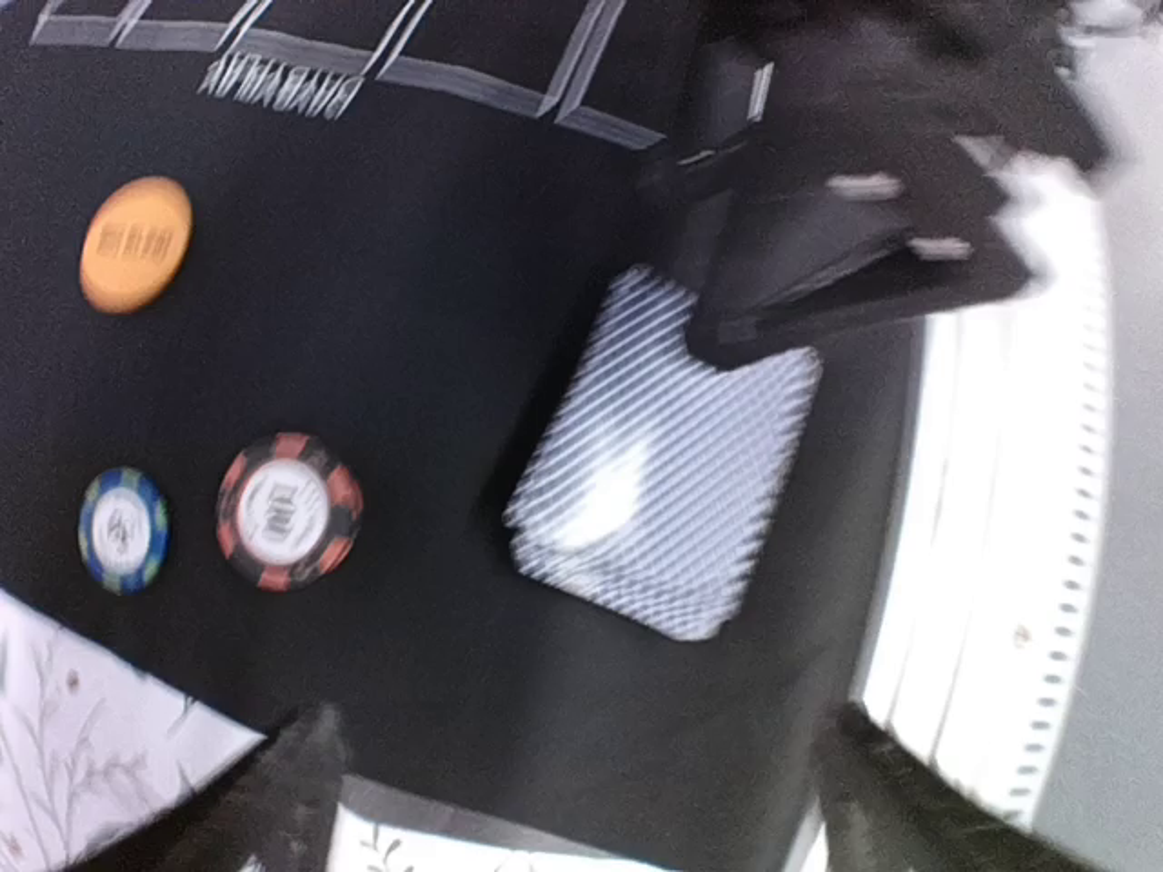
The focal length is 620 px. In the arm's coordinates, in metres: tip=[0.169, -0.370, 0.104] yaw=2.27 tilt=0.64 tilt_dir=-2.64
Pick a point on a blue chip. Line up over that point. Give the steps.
Blue chip: at (122, 531)
Going straight down, the gripper lands at: (537, 647)
Gap right in the image ≈ -0.144 m
Gap up in the image ≈ 0.031 m
Image right, in the arm's axes = (cos(yaw), sin(yaw)) = (cos(2.27), sin(2.27)) = (-0.644, 0.765)
Image up, in the arm's axes = (-sin(yaw), cos(yaw)) = (-0.765, -0.644)
Move = gap right × image right + gap up × image up = -0.144 × (-0.644, 0.765) + 0.031 × (-0.765, -0.644) = (0.069, -0.130) m
New position = tip + move = (0.169, -0.370) + (0.069, -0.130) = (0.238, -0.500) m
Distance to move = √(0.069² + (-0.130)²) = 0.147 m
Lined up to begin with (within 0.02 m)? 0.147 ≥ 0.02, so no
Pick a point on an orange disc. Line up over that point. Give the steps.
Orange disc: at (139, 235)
Going straight down, the gripper lands at: (537, 647)
Gap right in the image ≈ -0.154 m
Gap up in the image ≈ 0.140 m
Image right, in the arm's axes = (cos(yaw), sin(yaw)) = (cos(2.27), sin(2.27)) = (-0.644, 0.765)
Image up, in the arm's axes = (-sin(yaw), cos(yaw)) = (-0.765, -0.644)
Move = gap right × image right + gap up × image up = -0.154 × (-0.644, 0.765) + 0.140 × (-0.765, -0.644) = (-0.008, -0.208) m
New position = tip + move = (0.169, -0.370) + (-0.008, -0.208) = (0.161, -0.578) m
Distance to move = √((-0.008)² + (-0.208)²) = 0.208 m
Lined up to begin with (within 0.02 m)? 0.208 ≥ 0.02, so no
